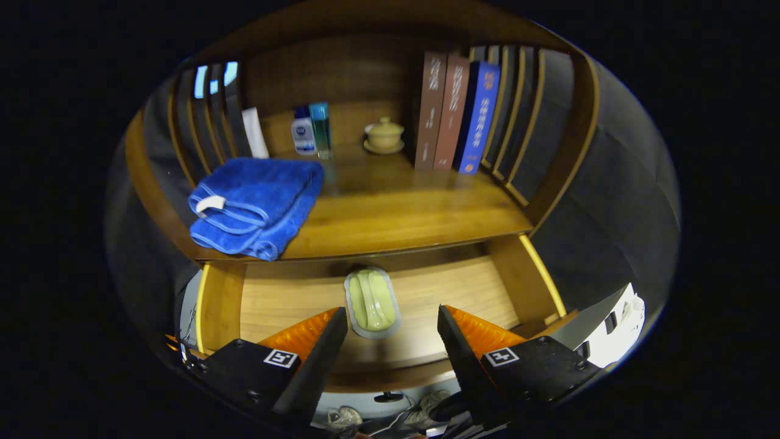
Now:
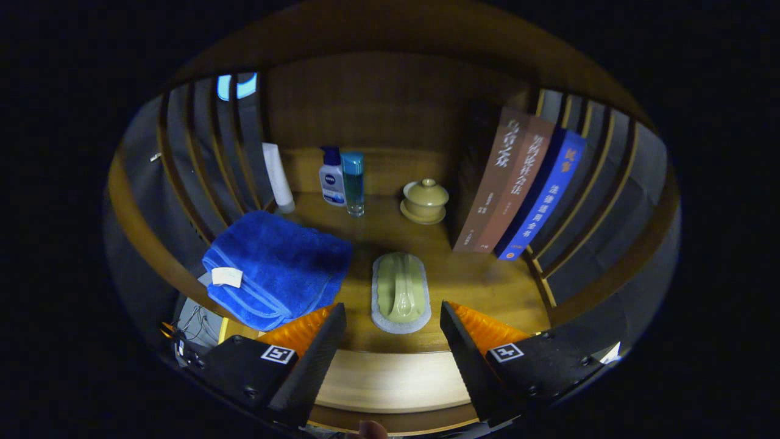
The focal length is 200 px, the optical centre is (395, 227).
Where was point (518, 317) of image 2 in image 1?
[493, 215]
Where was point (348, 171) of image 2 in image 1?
[316, 117]
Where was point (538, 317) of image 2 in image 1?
[514, 216]
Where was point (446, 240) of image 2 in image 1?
[408, 163]
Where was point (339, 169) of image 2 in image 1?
[308, 120]
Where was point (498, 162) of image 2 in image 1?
[430, 86]
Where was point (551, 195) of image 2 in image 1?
[484, 107]
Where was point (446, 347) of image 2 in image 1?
[426, 240]
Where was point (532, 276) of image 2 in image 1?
[496, 184]
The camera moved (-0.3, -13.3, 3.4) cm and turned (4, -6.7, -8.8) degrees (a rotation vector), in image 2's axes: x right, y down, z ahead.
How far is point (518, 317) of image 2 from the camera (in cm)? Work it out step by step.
Same point in image 1: (493, 215)
Lens distortion: too large to triangulate
Depth ~ 22.8 cm
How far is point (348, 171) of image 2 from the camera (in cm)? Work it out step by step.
Same point in image 1: (316, 117)
Lens distortion: too large to triangulate
Depth ~ 30.4 cm
